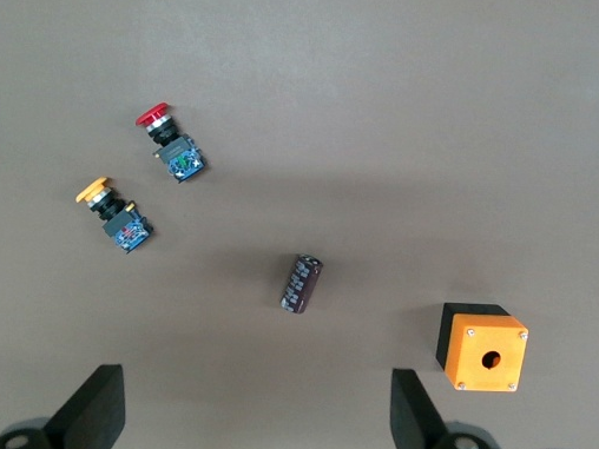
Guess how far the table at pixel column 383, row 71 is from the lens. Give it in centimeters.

I'd estimate 48.0 centimeters.

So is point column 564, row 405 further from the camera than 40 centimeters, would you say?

Yes.

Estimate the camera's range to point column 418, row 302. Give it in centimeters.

Close to 55.1 centimeters.

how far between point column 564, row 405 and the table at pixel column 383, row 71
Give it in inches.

Estimated: 19.2 inches.

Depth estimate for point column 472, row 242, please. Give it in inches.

The depth is 21.1 inches.

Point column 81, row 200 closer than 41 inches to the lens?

Yes.

